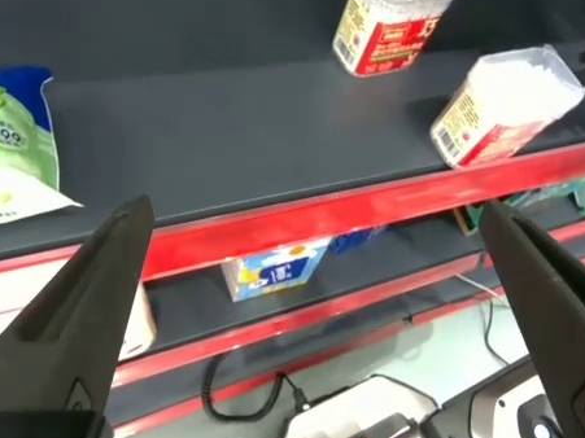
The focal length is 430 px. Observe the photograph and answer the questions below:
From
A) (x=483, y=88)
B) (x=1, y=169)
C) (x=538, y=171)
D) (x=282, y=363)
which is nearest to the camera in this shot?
(x=1, y=169)

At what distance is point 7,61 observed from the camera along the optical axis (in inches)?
13.68

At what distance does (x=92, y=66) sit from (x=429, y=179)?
11.99 inches

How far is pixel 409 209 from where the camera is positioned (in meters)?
0.392

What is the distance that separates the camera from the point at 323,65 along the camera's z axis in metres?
0.419

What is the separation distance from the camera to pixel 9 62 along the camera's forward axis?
347mm

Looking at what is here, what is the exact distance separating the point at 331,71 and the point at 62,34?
24.0 cm

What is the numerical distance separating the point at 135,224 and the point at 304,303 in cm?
64.1

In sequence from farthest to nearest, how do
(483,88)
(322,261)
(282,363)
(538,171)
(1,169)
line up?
(282,363) > (322,261) > (538,171) > (483,88) > (1,169)

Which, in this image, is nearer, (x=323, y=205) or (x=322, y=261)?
(x=323, y=205)

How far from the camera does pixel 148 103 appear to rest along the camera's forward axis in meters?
0.355

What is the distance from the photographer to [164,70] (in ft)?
1.229

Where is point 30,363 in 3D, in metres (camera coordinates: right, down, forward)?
(-0.046, 0.026, 0.075)

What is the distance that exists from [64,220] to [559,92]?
0.383 meters

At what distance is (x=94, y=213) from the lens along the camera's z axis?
0.985ft

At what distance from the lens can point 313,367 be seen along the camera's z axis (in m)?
1.169

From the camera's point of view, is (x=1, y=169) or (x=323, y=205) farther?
(x=323, y=205)

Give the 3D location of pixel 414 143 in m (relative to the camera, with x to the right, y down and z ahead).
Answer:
(0.113, -0.069, 0.398)

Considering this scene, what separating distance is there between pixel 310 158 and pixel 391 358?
1.019 meters

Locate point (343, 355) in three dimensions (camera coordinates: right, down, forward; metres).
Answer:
(0.145, 0.385, 1.196)

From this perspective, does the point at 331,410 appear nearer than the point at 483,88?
No

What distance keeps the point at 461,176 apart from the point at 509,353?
1179mm

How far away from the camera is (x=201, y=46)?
0.397 meters
